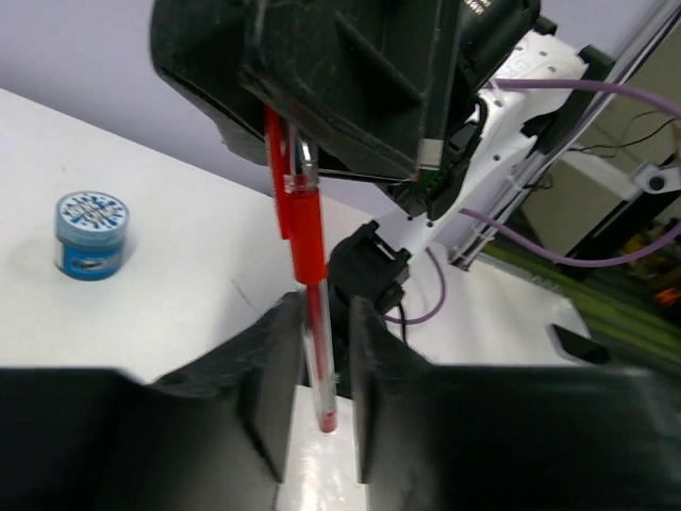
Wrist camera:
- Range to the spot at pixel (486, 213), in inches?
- around 29.3 inches
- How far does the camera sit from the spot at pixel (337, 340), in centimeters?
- around 50.5 centimeters
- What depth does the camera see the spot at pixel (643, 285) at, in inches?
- around 152.5 inches
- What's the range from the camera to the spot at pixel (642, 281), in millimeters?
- around 3935 millimeters
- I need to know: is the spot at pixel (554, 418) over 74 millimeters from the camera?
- nope
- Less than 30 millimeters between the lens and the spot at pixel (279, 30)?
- nope
